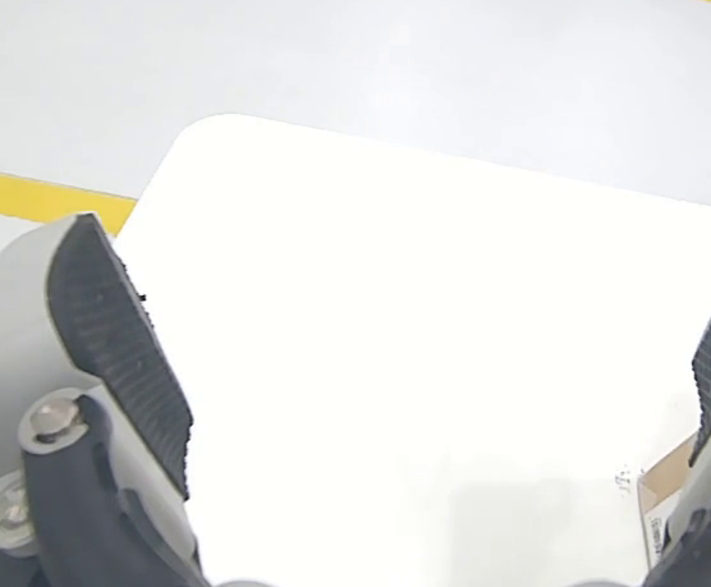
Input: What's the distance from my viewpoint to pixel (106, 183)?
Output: About 4.4 ft.
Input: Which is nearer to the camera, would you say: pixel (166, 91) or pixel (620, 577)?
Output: Pixel (620, 577), by the look of it.
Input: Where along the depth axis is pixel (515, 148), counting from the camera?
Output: It's roughly 4.7 ft from the lens.
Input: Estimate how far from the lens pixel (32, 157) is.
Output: Roughly 4.5 ft from the viewpoint.
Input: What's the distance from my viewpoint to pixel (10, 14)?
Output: Roughly 5.3 ft.
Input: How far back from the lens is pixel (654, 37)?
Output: I'd estimate 5.6 ft.
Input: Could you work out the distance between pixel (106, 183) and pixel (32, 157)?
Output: ~0.6 ft
